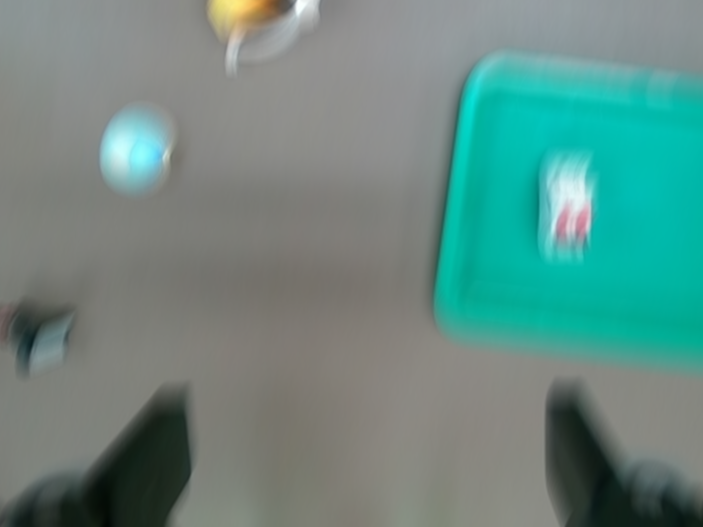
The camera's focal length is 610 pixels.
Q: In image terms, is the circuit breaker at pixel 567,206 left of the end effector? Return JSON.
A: {"answer": false}
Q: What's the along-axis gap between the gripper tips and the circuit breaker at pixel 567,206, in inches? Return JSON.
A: {"answer_in": 15.0}
